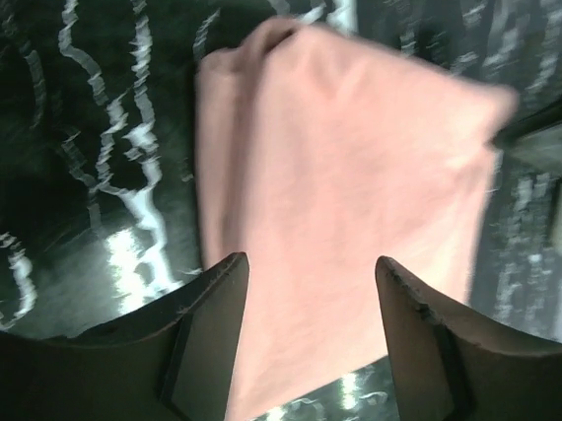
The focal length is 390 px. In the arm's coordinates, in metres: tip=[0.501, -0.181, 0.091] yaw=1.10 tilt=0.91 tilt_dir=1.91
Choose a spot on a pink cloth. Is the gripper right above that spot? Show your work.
Pink cloth: pixel (345, 155)
Spot straight below the gripper: (239, 232)
Gap right in the picture ≈ 0.068 m
Gap up in the picture ≈ 0.034 m
Picture right, in the arm's axes = (cos(yaw), sin(yaw)) = (cos(1.10), sin(1.10)) = (0.454, 0.891)
Picture up, in the arm's axes = (-sin(yaw), cos(yaw)) = (-0.891, 0.454)
Move = gap right × picture right + gap up × picture up = 0.068 × (0.454, 0.891) + 0.034 × (-0.891, 0.454) = (0.001, 0.076) m
Target = tip + move = (0.501, -0.181) + (0.001, 0.076) = (0.502, -0.105) m
Length of the move = √(0.001² + 0.076²) = 0.076 m
Lined up (within 0.02 m)? 0.076 ≥ 0.02, so no
